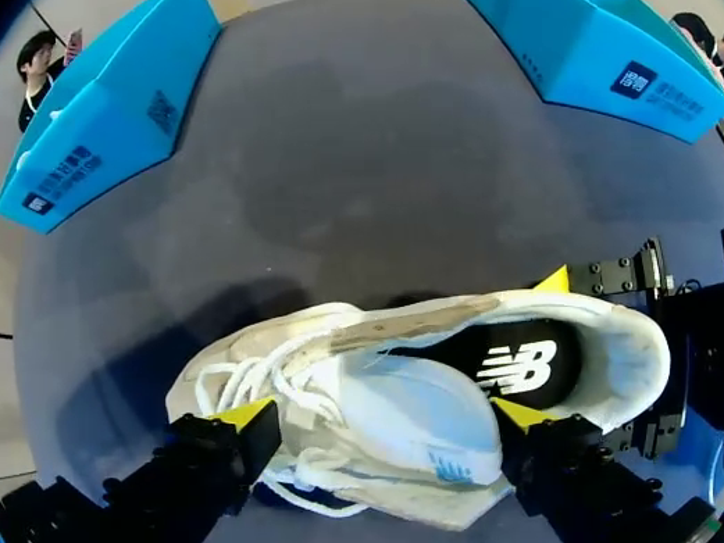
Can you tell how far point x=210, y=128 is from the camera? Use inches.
10.3 in
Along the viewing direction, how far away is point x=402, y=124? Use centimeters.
23.7 cm
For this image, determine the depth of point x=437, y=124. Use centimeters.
23.4 cm
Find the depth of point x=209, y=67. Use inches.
11.6 in
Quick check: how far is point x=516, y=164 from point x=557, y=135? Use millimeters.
76 mm
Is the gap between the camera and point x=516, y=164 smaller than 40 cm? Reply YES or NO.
YES
